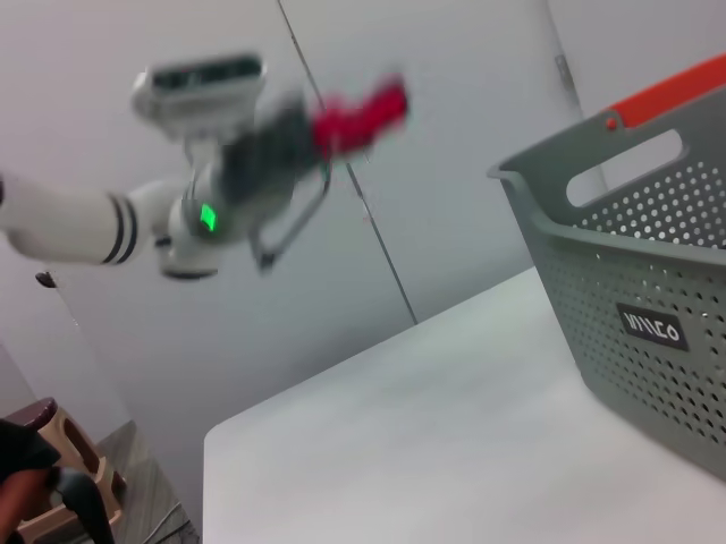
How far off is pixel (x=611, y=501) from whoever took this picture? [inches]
It's 16.7 inches away.
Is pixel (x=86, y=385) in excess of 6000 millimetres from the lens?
no
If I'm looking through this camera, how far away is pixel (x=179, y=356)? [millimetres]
The camera is 946 millimetres from pixel (x=179, y=356).
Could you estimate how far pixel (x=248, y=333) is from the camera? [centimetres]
About 95.3 centimetres.
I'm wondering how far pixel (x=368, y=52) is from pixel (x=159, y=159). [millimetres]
302 millimetres
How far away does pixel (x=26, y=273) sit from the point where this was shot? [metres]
Depth: 2.848 metres.
